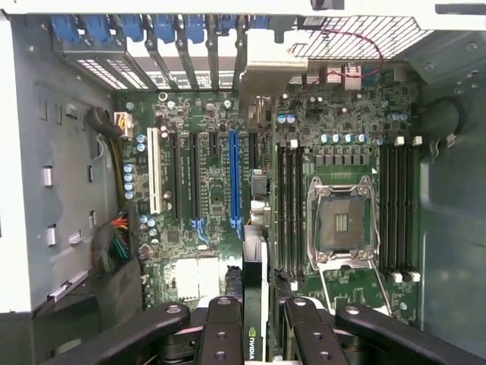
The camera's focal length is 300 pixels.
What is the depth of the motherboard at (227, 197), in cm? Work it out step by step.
Real span ≈ 31.4 cm
Opposite edges: (125, 197), (417, 197)
Span in the image = 417 - 125 = 292 px
Depth = focal length * real span / span in the image = 300 * 31.4 / 292 = 32.3 cm
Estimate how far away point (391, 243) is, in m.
0.328
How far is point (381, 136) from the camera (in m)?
0.324
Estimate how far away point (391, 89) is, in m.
0.324
